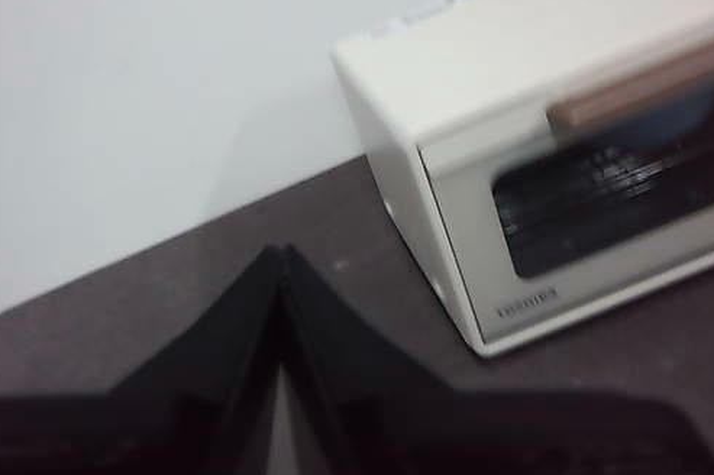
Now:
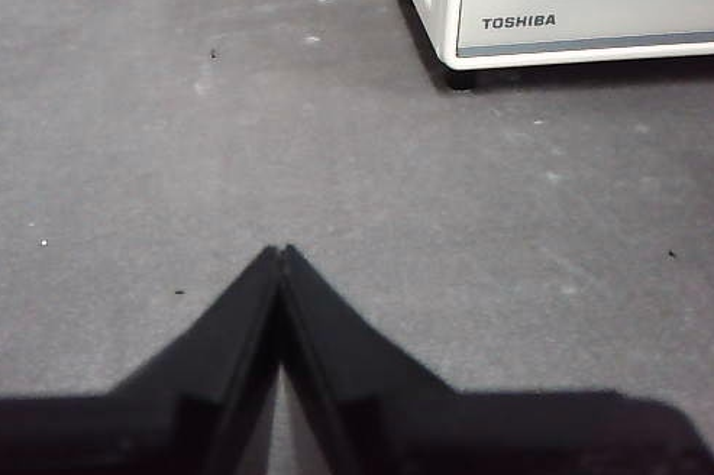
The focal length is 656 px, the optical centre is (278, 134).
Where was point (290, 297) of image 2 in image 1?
on the gripper
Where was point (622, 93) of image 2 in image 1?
[635, 318]
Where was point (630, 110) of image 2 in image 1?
[650, 341]
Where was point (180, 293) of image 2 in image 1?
out of view
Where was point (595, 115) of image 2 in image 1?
[623, 356]
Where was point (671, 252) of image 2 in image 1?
out of view
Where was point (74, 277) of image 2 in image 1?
out of view
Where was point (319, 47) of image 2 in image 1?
hidden
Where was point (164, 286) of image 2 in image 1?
out of view
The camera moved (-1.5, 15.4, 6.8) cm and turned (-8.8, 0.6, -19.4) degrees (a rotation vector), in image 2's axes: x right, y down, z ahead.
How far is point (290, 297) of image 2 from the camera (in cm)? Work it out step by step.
In image 1: it moves with the camera, so can't triangulate
Depth by eye: about 10.6 cm
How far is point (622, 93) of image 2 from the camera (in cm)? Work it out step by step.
In image 1: (635, 318)
Lens distortion: small
Without the rotation = (635, 318) rotated by (8.8, -0.6, 19.4) degrees = (550, 315)
Shift in y = 315 - 93 = 222 px
Pixels from centre = 315 - 134 = 181 px
Depth = (focal length * move down - pixels from centre * move ahead) / shift = (656 * 15.4 - 181 * 6.8) / 222 = (10102.4 - 1230.8) / 222 = 8871.6 / 222 = 40.0 cm
